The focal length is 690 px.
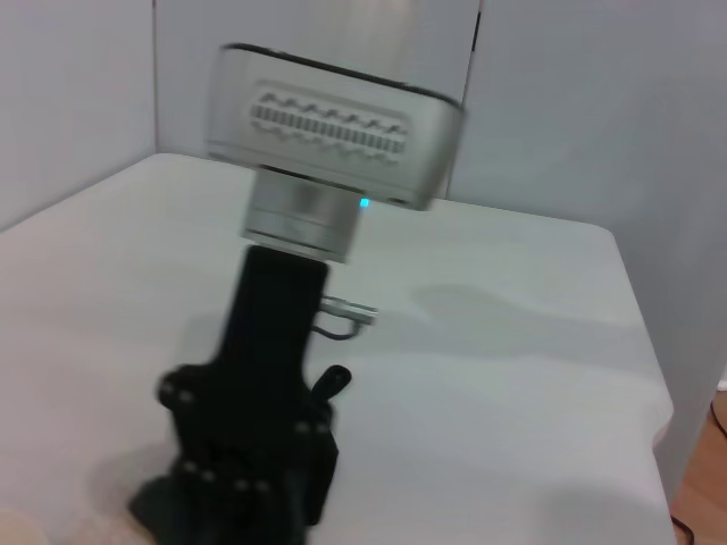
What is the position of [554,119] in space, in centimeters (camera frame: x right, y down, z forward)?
(23.0, -18.0, 80.5)

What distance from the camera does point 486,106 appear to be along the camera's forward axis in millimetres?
814

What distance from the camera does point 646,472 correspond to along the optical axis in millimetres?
448

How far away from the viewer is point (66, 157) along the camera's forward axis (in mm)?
734

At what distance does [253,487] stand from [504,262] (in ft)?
1.580

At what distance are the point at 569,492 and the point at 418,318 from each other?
21.3cm

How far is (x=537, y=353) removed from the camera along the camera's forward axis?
0.568 metres

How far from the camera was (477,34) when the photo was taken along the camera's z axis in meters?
0.778

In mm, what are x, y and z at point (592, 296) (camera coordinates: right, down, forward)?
(230, 21, 676)

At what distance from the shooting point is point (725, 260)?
0.829 meters

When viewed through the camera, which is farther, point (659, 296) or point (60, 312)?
point (659, 296)

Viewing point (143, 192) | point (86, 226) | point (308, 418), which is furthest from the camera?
point (143, 192)

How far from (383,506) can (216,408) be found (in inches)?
5.28

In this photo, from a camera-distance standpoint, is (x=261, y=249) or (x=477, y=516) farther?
(x=477, y=516)

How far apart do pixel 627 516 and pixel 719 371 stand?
57.4 cm

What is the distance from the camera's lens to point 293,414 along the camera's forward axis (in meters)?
0.316

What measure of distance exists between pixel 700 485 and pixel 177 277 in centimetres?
141.8

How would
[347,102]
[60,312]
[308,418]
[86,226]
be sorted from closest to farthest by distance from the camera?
[347,102], [308,418], [60,312], [86,226]

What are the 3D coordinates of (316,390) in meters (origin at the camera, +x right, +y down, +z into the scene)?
(-0.026, 0.076, 0.459)

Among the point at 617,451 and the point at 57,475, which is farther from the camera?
the point at 617,451

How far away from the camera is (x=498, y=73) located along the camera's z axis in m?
0.794

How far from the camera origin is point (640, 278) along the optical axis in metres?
0.868

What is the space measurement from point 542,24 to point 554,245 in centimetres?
24.2
